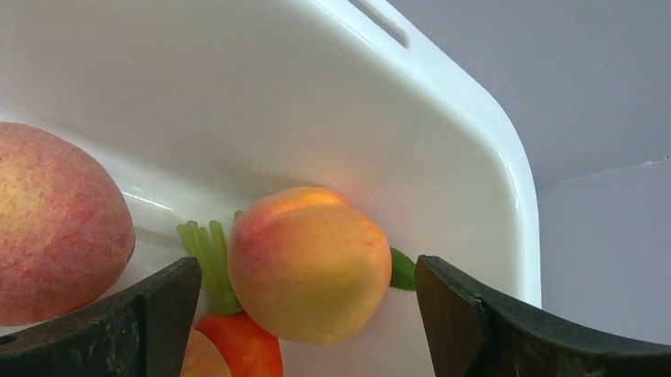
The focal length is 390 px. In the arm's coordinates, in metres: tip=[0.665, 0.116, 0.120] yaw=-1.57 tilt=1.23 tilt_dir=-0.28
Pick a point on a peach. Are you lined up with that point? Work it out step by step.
Peach: pixel (308, 248)
Spot straight below the gripper: (288, 266)
Error right in the image ≈ 0.006 m
Error up in the image ≈ 0.007 m
Image right, in the arm's axes = (cos(yaw), sin(yaw)) = (cos(-1.57), sin(-1.57)) = (0.001, -1.000)
Image up, in the arm's axes = (-sin(yaw), cos(yaw)) = (1.000, 0.001)
Move = error right × image right + error up × image up = 0.006 × (0.001, -1.000) + 0.007 × (1.000, 0.001) = (0.007, -0.006) m
Goal = tip + move = (0.665, 0.116) + (0.007, -0.006) = (0.672, 0.110) m
Distance to move = √(0.007² + (-0.006)²) = 0.009 m
Lined up (within 0.02 m)? 0.009 < 0.02, so yes
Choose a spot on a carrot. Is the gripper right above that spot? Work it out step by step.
Carrot: pixel (247, 345)
Spot straight below the gripper: (288, 266)
Error right in the image ≈ 0.006 m (measured in the arm's xy plane; from this camera angle, the point appears left of the landing spot)
Error up in the image ≈ -0.033 m
Image right, in the arm's axes = (cos(yaw), sin(yaw)) = (cos(-1.57), sin(-1.57)) = (0.001, -1.000)
Image up, in the arm's axes = (-sin(yaw), cos(yaw)) = (1.000, 0.001)
Move = error right × image right + error up × image up = 0.006 × (0.001, -1.000) + (-0.033) × (1.000, 0.001) = (-0.033, -0.006) m
Goal = tip + move = (0.665, 0.116) + (-0.033, -0.006) = (0.632, 0.110) m
Distance to move = √((-0.033)² + (-0.006)²) = 0.034 m
Lined up (within 0.02 m)? 0.034 ≥ 0.02, so no
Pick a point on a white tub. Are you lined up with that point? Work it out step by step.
White tub: pixel (233, 95)
Spot straight below the gripper: (288, 266)
Error right in the image ≈ -0.032 m
Error up in the image ≈ 0.062 m
Image right, in the arm's axes = (cos(yaw), sin(yaw)) = (cos(-1.57), sin(-1.57)) = (0.001, -1.000)
Image up, in the arm's axes = (-sin(yaw), cos(yaw)) = (1.000, 0.001)
Move = error right × image right + error up × image up = -0.032 × (0.001, -1.000) + 0.062 × (1.000, 0.001) = (0.062, 0.032) m
Goal = tip + move = (0.665, 0.116) + (0.062, 0.032) = (0.727, 0.148) m
Distance to move = √(0.062² + 0.032²) = 0.070 m
Lined up (within 0.02 m)? 0.070 ≥ 0.02, so no
